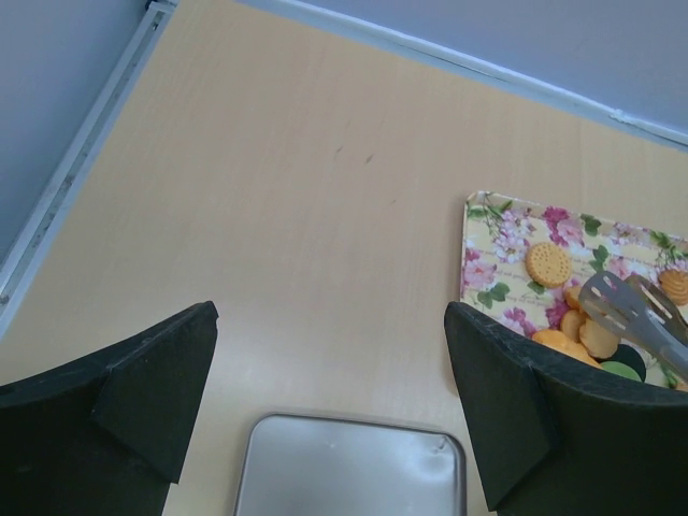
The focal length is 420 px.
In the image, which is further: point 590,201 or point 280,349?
point 590,201

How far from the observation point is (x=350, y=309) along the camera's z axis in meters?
0.39

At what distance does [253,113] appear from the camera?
43.9 centimetres

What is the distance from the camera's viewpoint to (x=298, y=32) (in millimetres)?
488

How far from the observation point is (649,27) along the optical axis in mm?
456

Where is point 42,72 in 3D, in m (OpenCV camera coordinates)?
(-0.273, -0.171, 0.373)

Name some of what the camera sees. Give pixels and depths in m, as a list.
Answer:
- cookies (548,263): 0.430 m
- tin lid (349,468): 0.341 m

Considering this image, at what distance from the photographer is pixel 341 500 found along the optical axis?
33.1 centimetres

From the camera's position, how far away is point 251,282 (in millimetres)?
379

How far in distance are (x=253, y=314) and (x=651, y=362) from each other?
15.88 inches

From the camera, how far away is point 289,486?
0.33 meters

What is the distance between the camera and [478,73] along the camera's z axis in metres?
0.54

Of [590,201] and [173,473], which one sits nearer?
[173,473]

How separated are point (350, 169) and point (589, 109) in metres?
0.35

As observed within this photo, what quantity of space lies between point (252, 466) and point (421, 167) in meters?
0.33

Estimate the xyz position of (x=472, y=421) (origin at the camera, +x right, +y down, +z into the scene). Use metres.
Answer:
(0.037, 0.047, 0.124)

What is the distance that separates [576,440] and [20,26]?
1.521 ft

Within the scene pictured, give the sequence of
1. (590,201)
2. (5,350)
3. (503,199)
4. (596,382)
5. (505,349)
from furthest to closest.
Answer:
(590,201)
(503,199)
(5,350)
(505,349)
(596,382)
